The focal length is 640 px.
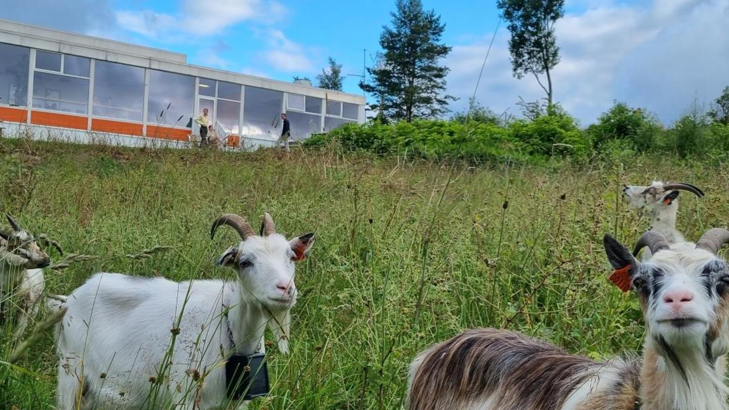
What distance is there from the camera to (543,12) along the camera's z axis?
44.9m

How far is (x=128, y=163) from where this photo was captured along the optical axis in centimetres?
935

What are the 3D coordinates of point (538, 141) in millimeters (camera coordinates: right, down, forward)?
(3679, -1343, 13522)

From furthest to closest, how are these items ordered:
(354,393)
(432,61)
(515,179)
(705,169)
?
(432,61)
(705,169)
(515,179)
(354,393)

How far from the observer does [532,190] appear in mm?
5983

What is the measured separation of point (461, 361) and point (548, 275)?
102 centimetres

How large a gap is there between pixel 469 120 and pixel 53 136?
10.4m

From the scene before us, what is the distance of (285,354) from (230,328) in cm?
38

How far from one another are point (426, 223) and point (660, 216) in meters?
2.03

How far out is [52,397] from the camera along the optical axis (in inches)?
128

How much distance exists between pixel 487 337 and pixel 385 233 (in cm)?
165

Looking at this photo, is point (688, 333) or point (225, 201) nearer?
point (688, 333)

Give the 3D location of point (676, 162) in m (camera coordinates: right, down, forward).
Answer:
(4.85, -0.66, 9.89)

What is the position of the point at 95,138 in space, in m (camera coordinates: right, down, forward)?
(-4.71, -1.16, 11.14)

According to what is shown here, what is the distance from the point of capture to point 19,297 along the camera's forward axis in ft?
12.5

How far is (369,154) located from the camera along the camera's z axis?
29.1ft

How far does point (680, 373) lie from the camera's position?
7.04 feet

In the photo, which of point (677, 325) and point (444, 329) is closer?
point (677, 325)

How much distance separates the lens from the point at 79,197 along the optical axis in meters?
7.08

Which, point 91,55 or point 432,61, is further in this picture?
point 432,61

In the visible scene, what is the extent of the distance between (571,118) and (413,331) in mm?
12597

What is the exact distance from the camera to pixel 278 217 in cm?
580

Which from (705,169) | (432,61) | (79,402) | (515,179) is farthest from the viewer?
(432,61)
